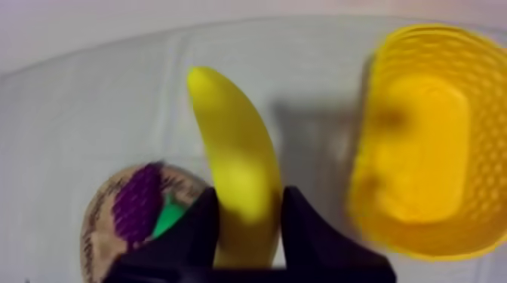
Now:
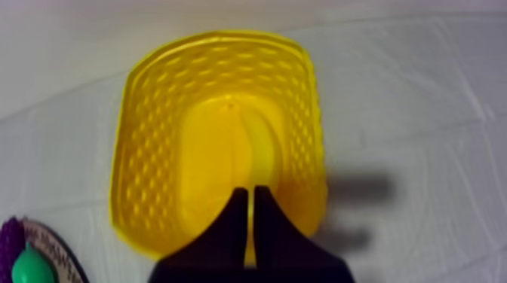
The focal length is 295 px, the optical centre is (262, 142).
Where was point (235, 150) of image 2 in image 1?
[429, 134]
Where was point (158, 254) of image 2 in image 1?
[394, 241]
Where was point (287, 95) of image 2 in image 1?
[485, 98]
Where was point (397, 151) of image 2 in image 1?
out of view
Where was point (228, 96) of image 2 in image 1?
[428, 80]
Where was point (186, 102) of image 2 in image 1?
[392, 76]
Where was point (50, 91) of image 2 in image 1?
[201, 19]
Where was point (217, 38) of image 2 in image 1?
[458, 35]
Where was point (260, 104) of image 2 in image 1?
[454, 95]
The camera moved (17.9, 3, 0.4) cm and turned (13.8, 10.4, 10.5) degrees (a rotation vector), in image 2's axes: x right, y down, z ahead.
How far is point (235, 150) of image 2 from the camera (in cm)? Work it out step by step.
Match in image 1: (429, 134)
Lens distortion: too large to triangulate
Depth by eye: about 34.3 cm
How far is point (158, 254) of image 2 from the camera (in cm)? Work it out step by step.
Match in image 1: (394, 241)
Lens distortion: too large to triangulate
Depth by eye: about 21.8 cm
